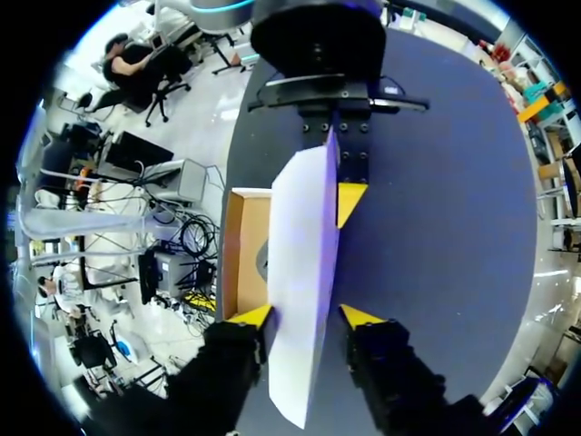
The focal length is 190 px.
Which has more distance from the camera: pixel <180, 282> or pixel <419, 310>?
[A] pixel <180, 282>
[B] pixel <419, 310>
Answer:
[A] pixel <180, 282>
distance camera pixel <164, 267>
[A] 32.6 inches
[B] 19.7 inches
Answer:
[A] 32.6 inches
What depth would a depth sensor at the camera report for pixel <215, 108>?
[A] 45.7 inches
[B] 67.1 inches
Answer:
[A] 45.7 inches
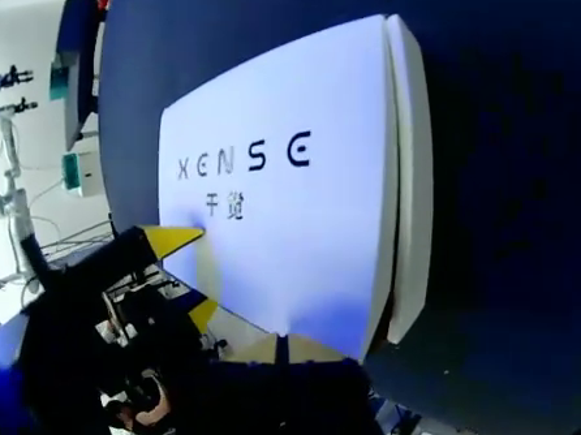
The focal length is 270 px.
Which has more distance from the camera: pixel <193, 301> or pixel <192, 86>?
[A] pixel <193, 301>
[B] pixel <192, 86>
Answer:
[B] pixel <192, 86>
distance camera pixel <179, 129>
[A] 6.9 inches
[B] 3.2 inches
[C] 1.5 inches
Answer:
[A] 6.9 inches
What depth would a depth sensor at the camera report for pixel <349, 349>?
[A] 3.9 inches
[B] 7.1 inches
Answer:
[A] 3.9 inches
